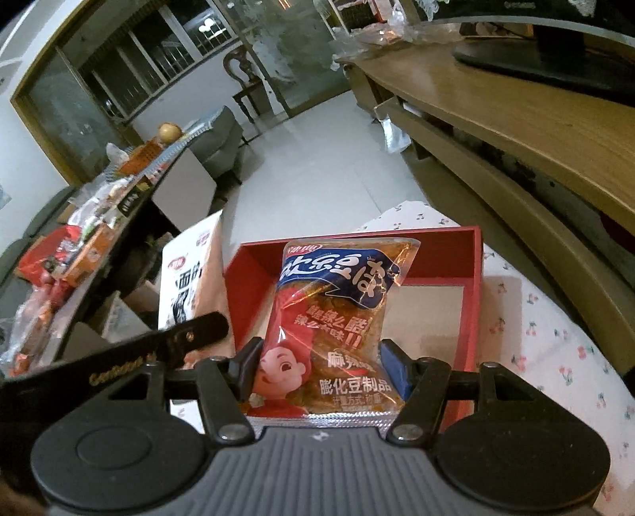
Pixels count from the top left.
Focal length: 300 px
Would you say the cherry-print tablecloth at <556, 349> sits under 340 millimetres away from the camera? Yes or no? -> Yes
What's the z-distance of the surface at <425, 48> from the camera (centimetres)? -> 60.4
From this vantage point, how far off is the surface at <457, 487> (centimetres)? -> 3.8
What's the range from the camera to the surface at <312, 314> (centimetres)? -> 12.9
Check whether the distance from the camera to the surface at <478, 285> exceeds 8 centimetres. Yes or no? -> Yes
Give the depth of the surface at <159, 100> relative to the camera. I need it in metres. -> 2.898
